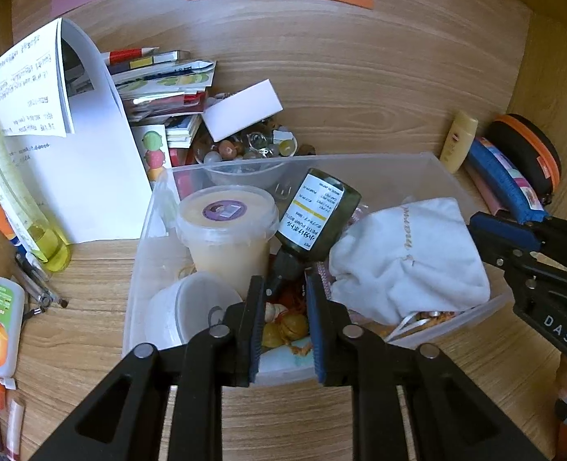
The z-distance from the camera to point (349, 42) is 8.9 inches.
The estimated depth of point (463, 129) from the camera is 11.0 inches.
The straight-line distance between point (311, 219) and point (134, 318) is 4.6 inches.
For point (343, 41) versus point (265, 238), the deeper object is point (343, 41).
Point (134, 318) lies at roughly 4.2 inches from the camera.
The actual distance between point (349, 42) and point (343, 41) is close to 0.3 inches.
